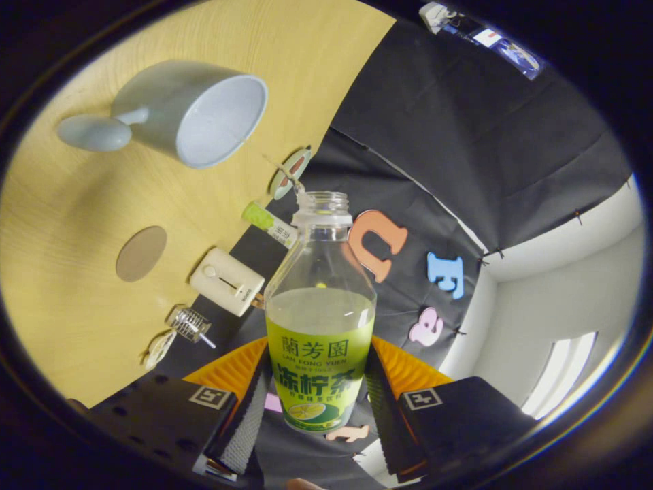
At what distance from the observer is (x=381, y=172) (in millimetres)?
1068

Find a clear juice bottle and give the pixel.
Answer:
(320,298)

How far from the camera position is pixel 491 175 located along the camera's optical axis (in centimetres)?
86.8

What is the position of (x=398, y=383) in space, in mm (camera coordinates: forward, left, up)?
(77, -34, -73)

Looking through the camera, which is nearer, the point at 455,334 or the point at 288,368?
the point at 288,368

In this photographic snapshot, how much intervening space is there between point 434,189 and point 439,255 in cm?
44.2

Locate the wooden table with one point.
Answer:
(84, 286)

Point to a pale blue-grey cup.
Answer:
(190, 112)

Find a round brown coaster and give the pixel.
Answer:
[142,253]

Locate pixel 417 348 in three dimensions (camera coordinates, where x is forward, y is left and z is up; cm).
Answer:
(100.9, -50.7, -65.0)

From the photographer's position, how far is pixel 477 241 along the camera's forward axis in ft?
4.291

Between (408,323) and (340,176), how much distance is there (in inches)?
35.63

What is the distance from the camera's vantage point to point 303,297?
0.322 ft

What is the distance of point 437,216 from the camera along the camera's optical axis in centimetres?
117.9

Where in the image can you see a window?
(562,375)

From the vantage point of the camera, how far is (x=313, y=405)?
3.82 inches

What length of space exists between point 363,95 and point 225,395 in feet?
3.822

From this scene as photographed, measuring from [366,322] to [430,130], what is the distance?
1107 millimetres

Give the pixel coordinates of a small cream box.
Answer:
[227, 280]

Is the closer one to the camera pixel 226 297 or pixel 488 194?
pixel 226 297

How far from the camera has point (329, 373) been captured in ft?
0.309

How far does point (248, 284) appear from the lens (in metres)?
0.494

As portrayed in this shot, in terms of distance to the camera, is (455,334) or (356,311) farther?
(455,334)
